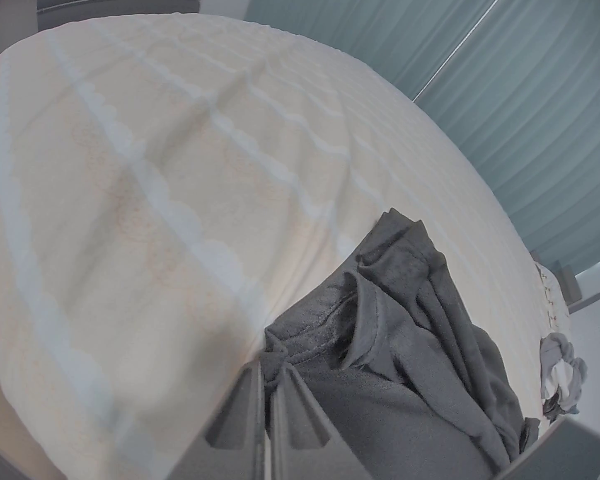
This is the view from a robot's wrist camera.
measured depth of the spot at pixel (75, 267)	61 mm
nearest pick (the spot at pixel (449, 175), the spot at pixel (298, 230))	the spot at pixel (298, 230)
the spot at pixel (235, 226) distance from viewpoint	111 mm
farther one between the spot at pixel (361, 113) and the spot at pixel (158, 171)	the spot at pixel (361, 113)
depth to the spot at pixel (164, 209)	95 mm
